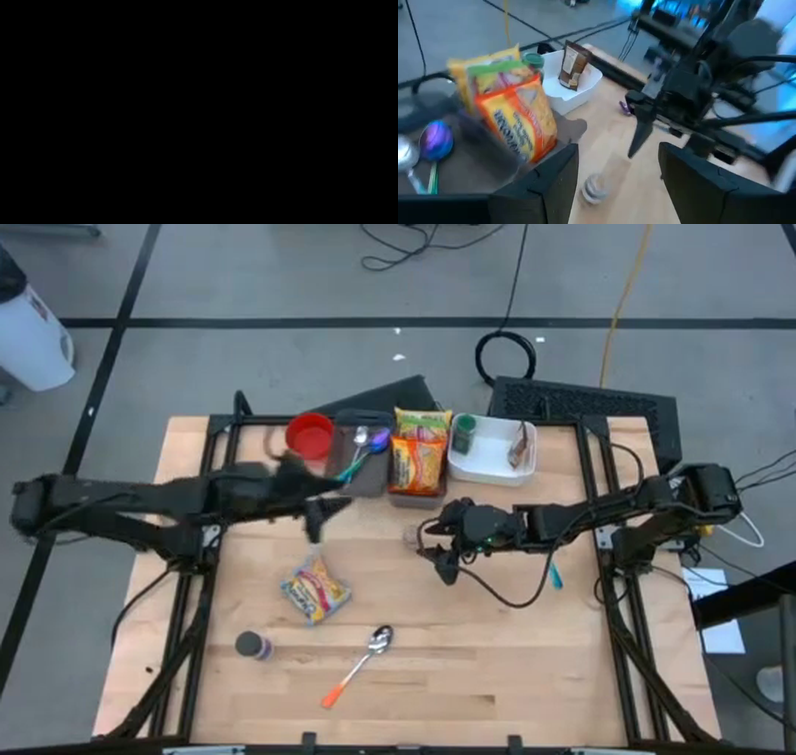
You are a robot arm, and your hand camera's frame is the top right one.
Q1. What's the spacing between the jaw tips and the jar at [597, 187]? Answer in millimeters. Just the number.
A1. 219

